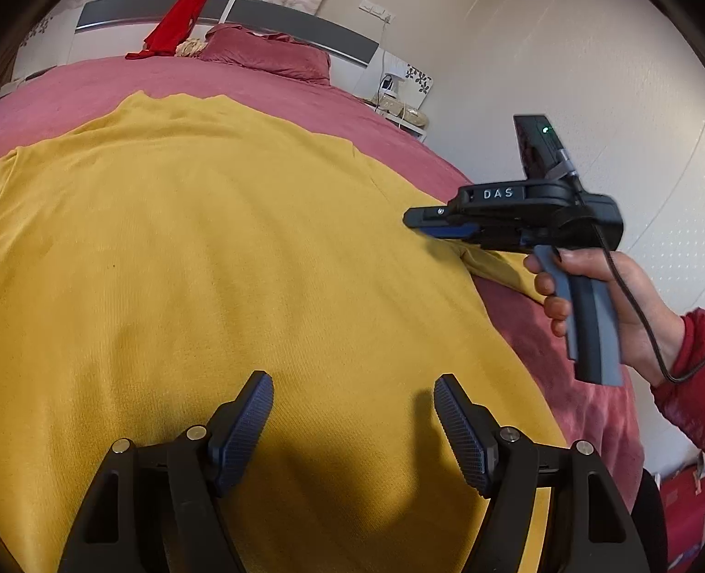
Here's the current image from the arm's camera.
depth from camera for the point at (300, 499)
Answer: 8.0 centimetres.
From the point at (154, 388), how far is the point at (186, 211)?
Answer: 10.5 centimetres.
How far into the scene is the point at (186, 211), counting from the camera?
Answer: 14.4 centimetres.
